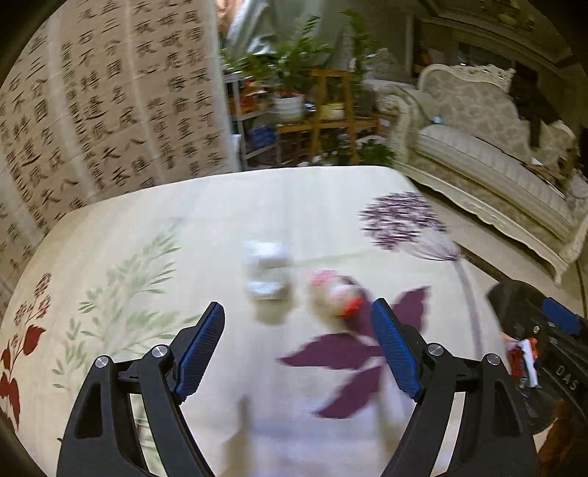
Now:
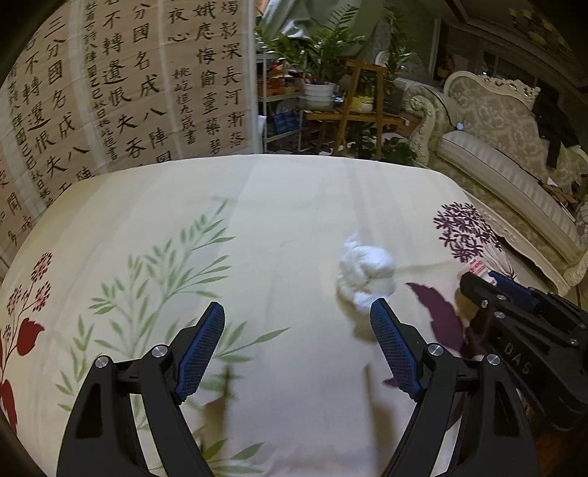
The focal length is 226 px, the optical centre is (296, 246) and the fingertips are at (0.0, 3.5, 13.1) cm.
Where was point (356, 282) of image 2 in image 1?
[250, 273]
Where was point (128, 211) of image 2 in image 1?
[108, 235]
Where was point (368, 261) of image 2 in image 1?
[258, 254]
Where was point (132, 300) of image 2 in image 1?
[107, 300]
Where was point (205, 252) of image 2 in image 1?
[159, 261]
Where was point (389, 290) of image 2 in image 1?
[283, 278]
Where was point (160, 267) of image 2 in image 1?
[128, 274]
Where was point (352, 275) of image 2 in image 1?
[249, 267]
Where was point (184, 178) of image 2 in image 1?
[150, 204]
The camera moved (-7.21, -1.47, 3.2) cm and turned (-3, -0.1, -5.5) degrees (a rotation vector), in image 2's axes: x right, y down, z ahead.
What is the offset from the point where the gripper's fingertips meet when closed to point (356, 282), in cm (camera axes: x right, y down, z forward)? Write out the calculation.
Same point in image 1: (250, 273)
Lens distortion: small
Without the rotation = (250, 273) rotated by (3, 0.1, 5.5) degrees = (249, 257)
Disparity in x = 249 - 356 = -107 px
Pixels from centre = 249 - 296 = -47 px
Depth = (focal length × move right - pixels from centre × move ahead) / disparity = (226 × (-7.21) - (-47) × 3.2) / (-107) = (-1629.46 - (-150.4)) / (-107) = -1479.06 / (-107) = 13.8 cm
Right of the camera ≈ 3.8 cm
Down from the camera ≈ 2.3 cm
From the fingertips = (right, down, depth) - fingertips = (3.8, 2.3, 13.8) - (0.0, 3.5, 13.1) = (3.8, -1.2, 0.7) cm
If I closed now, would that point be between the fingertips? maybe
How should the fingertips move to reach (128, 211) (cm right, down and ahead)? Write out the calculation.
Same point in image 1: (108, 235)
Lens distortion: too large to triangulate
Depth ≈ 21.8 cm
Right of the camera ≈ -20.6 cm
Down from the camera ≈ -4.3 cm
From the fingertips = (right, down, depth) - fingertips = (-20.6, -4.3, 21.8) - (0.0, 3.5, 13.1) = (-20.6, -7.8, 8.7) cm
If I closed now, would that point be between the fingertips? no
